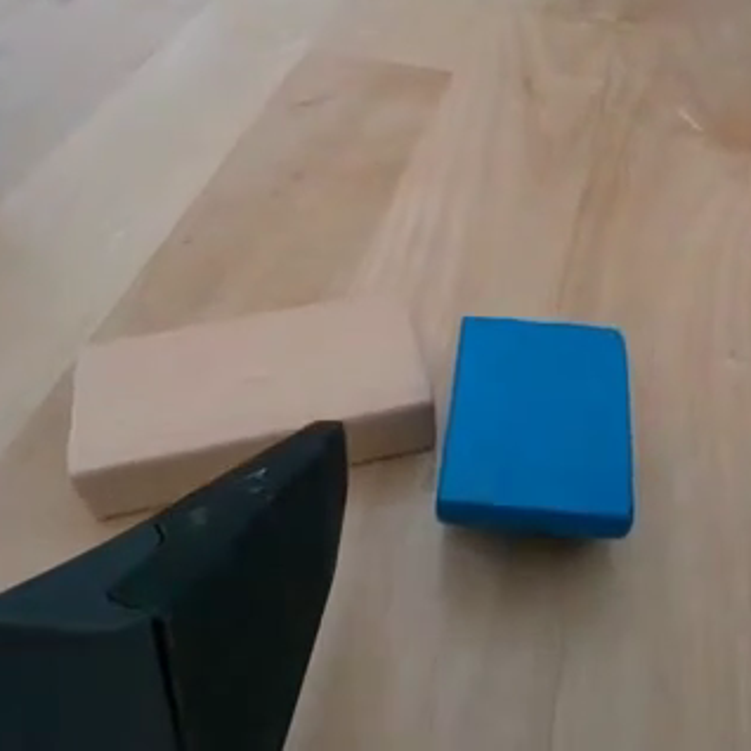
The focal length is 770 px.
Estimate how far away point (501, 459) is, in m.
0.116
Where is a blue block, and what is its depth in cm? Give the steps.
Pixel: (534, 475)
Endpoints: (448, 421), (629, 435)
Apparent size = sqrt((629 - 448)^2 + (435 - 421)^2) = 182 px
Physical size ≈ 2.8 cm
Distance = focal length * physical size / apparent size = 770 * 2.8 / 182 = 11.8 cm
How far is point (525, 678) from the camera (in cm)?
11.4
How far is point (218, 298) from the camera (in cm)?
16.8
